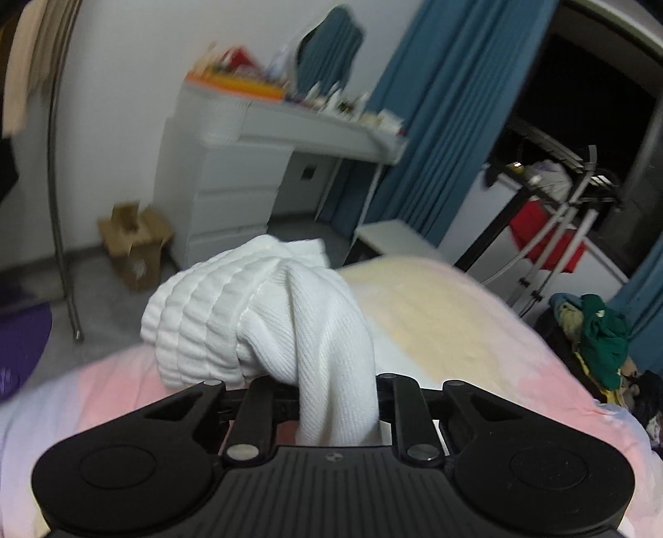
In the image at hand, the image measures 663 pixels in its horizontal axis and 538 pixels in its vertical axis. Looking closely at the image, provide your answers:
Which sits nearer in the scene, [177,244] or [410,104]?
[177,244]

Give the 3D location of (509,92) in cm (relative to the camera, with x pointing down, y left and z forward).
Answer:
(-119.6, -104.6, 136.3)

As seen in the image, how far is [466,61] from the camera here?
142.5 centimetres

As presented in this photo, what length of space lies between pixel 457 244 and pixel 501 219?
973mm

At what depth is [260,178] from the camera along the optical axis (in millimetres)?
1139

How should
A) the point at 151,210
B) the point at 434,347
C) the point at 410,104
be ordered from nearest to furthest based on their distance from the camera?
the point at 434,347, the point at 151,210, the point at 410,104

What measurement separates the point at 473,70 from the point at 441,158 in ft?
2.201

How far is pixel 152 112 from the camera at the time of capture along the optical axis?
3.363ft

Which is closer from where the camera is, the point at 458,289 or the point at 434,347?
the point at 434,347

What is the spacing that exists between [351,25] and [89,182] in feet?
5.138

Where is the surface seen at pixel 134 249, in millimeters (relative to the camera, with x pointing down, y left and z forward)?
(-162, 793, 1034)

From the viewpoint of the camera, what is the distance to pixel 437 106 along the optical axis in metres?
1.680

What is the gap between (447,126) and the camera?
167.8 cm

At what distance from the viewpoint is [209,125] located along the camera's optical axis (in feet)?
2.907

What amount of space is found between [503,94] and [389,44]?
0.832m

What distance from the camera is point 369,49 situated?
1515 mm

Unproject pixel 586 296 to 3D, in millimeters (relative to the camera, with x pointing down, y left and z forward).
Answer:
(29, -1339, 1253)

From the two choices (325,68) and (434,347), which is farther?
(325,68)

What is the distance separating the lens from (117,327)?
1.017m

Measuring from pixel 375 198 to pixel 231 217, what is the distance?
117.0cm

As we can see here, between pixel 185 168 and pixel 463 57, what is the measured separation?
1.810 metres

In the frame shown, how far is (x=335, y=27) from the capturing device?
3.984 feet

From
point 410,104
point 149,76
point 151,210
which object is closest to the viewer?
point 149,76
